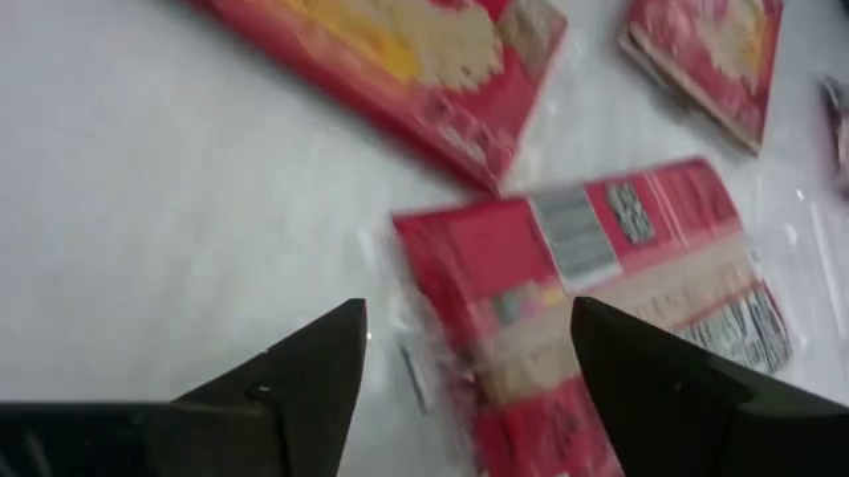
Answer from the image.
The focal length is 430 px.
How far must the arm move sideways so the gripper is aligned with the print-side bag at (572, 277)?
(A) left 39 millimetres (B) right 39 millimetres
B
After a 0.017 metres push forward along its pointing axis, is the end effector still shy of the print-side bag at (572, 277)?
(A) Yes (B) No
A
